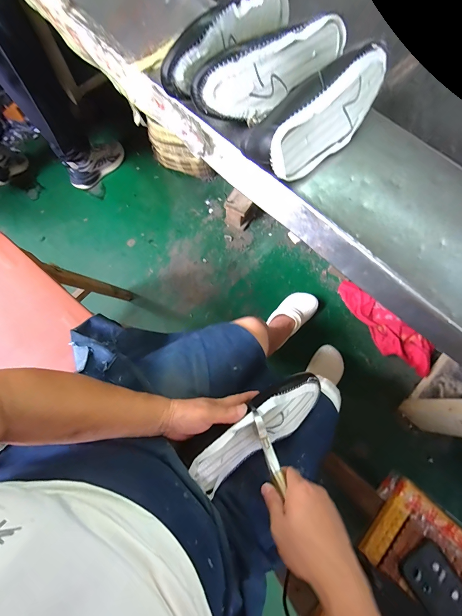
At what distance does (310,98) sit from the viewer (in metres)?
0.38

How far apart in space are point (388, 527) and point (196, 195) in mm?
1282

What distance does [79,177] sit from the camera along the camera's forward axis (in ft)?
4.11

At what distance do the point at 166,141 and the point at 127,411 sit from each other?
1133 mm

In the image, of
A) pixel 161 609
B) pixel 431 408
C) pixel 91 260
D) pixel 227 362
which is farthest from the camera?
pixel 91 260

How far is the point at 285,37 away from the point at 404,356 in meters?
1.01

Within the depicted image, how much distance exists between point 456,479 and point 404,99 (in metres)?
1.17

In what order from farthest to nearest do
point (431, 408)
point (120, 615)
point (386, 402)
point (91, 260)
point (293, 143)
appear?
point (91, 260)
point (386, 402)
point (431, 408)
point (293, 143)
point (120, 615)

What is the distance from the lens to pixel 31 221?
1237mm

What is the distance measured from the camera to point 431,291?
1.246 feet

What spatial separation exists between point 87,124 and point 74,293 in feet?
2.97

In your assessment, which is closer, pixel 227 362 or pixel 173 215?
pixel 227 362

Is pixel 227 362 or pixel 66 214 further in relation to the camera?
pixel 66 214

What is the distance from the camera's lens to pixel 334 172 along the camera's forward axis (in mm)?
435

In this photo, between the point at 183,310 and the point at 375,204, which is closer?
the point at 375,204

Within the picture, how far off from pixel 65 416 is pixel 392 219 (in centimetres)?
51.0

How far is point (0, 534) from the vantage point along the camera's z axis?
183 mm

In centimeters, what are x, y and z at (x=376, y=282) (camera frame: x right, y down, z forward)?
(20.5, -3.6, 40.0)

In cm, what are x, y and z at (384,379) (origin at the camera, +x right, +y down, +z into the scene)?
(55.9, 26.0, 103.6)

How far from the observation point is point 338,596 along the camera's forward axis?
0.837 ft

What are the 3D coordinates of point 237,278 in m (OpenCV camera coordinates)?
(0.028, -0.118, 1.152)

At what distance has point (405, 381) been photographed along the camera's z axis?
39.87 inches

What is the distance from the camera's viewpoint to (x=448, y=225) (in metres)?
0.41
